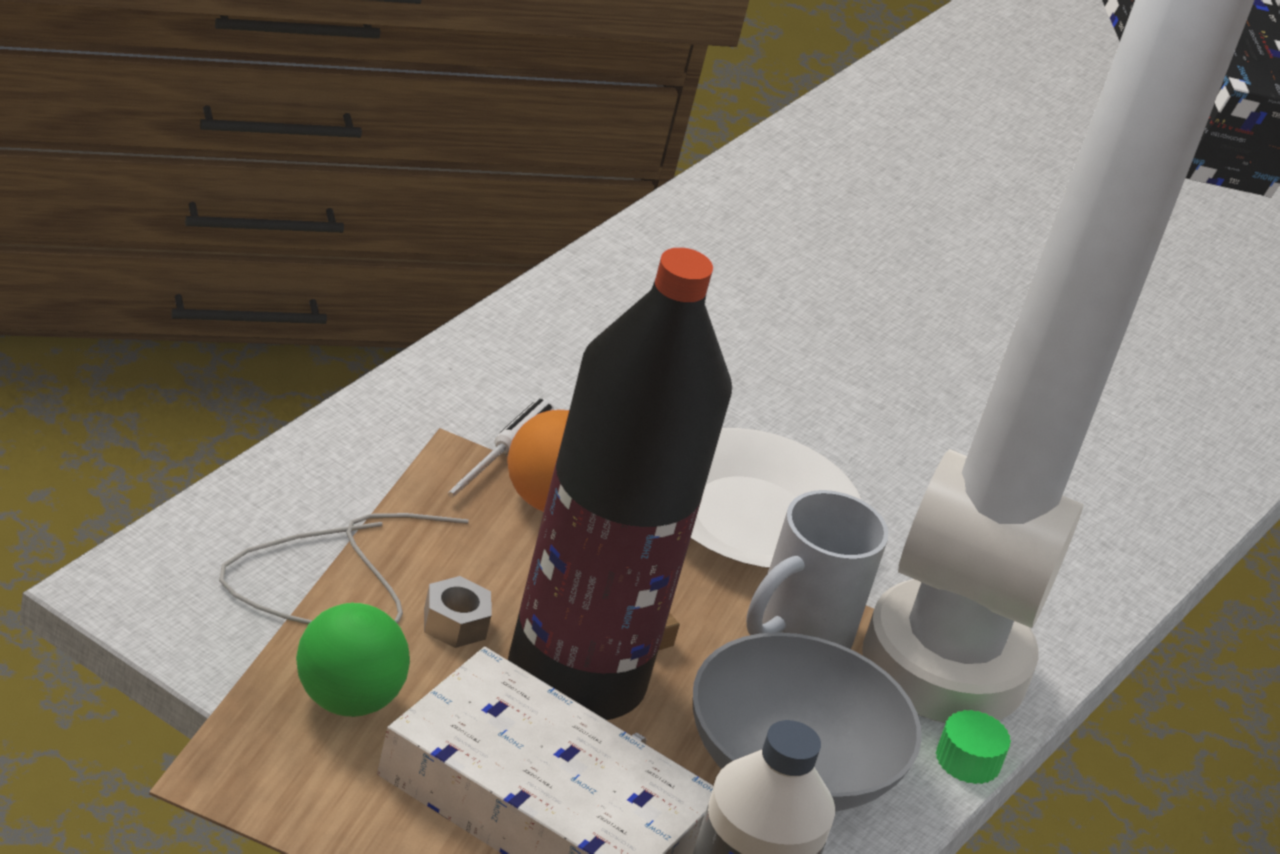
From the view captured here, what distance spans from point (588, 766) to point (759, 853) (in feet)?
0.48

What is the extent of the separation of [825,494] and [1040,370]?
0.19 m

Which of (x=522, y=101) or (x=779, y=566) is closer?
(x=779, y=566)

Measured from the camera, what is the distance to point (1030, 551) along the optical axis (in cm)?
193.8

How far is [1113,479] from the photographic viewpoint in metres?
2.25

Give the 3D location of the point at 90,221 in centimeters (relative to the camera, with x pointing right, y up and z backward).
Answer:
(-57.4, 21.5, -336.5)

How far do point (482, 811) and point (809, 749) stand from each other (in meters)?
0.21

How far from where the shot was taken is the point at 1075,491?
2.23m

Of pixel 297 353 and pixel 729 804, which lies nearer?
pixel 729 804

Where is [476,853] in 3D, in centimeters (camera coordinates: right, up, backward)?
(-9.3, -24.3, -183.5)

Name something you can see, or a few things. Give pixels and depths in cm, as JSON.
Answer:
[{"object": "bowl", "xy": [816, 696], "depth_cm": 198.3}, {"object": "box", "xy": [538, 769], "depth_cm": 184.3}]

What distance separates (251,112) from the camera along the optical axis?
332.3 cm

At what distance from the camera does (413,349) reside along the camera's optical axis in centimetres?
220.4

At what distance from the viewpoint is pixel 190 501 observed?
2.03 metres

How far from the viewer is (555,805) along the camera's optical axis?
1822 mm

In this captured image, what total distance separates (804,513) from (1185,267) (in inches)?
23.48

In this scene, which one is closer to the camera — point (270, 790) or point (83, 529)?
point (270, 790)

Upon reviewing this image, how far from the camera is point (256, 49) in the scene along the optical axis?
327.5 cm
